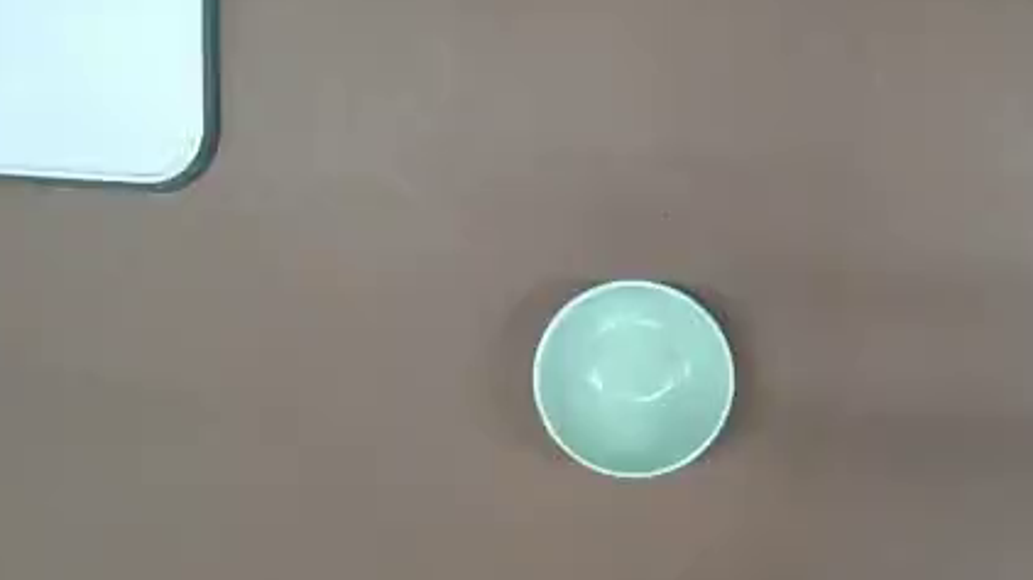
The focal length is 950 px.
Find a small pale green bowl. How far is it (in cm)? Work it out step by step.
Position in the image: (632, 370)
Edge pixels: (534, 380), (733, 380)
Apparent size = 733 - 534 = 199 px
Physical size: about 12.2 cm
Distance from the camera = focal length * physical size / apparent size = 950 * 12.2 / 199 = 58.2 cm
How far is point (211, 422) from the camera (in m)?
0.63
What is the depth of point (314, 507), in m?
0.64
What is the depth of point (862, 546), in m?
0.63
